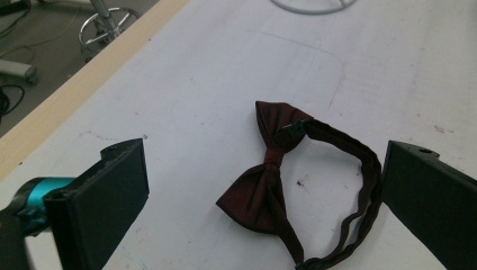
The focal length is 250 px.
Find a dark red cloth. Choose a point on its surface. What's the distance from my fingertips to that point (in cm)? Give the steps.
Where the fingertips would meet: at (259, 151), depth ≈ 11.4 cm
Dark red cloth: at (251, 201), depth ≈ 18.9 cm
Ahead = object depth - fingertip depth = 18.9 - 11.4 = 7.5 cm
Right of the fingertips ≈ 0.0 cm
Down from the fingertips ≈ 4.4 cm
Distance = √(ahead² + right² + down²) = √(7.5² + 0.0² + 4.4²) = 8.7 cm
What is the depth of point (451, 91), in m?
0.251
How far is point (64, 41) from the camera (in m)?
1.375
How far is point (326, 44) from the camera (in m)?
0.297
